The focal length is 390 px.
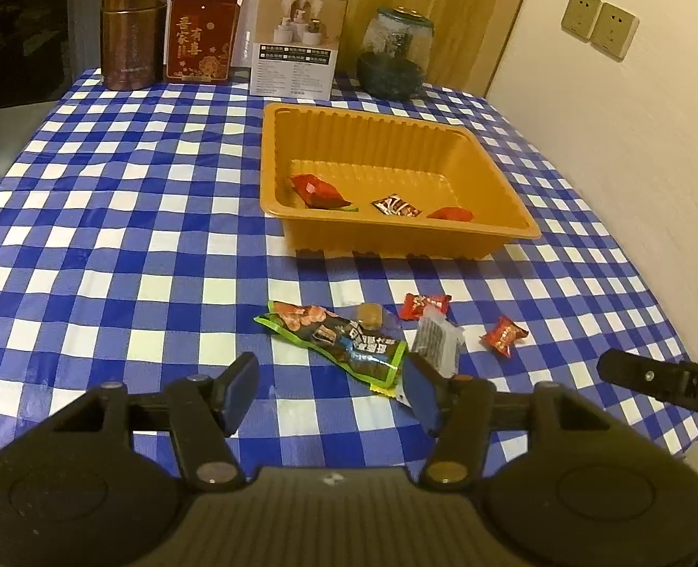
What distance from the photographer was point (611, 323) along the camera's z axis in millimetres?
392

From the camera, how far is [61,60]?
553 mm

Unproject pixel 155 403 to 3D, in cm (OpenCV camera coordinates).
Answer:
(-4.6, 2.9, 8.3)

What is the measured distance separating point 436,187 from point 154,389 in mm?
397

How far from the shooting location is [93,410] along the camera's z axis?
7.4cm

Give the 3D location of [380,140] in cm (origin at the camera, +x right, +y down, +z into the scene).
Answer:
(4.0, -17.7, 46.3)

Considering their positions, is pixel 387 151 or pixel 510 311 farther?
pixel 387 151

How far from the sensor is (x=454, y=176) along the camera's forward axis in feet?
1.601

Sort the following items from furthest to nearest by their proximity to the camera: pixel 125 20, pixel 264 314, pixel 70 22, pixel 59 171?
pixel 70 22
pixel 125 20
pixel 59 171
pixel 264 314

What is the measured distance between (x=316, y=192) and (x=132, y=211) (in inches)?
7.34

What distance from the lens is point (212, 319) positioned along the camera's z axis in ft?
0.952

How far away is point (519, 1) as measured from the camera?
61.6 cm

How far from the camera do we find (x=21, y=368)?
210mm

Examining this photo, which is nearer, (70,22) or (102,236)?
(102,236)

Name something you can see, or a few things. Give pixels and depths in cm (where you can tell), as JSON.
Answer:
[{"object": "white box", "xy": [298, 40], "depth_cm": 50.4}, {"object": "tabletop", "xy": [106, 227], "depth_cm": 31.9}, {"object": "dark candy", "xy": [396, 207]}, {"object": "orange tray", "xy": [522, 224], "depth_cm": 37.1}, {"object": "brown canister", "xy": [130, 32], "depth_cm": 43.3}, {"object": "long green-edged packet", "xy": [332, 340], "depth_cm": 28.1}]

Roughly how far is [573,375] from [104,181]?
1.718ft

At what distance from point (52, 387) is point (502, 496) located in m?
0.285

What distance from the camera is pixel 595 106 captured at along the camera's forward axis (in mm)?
521
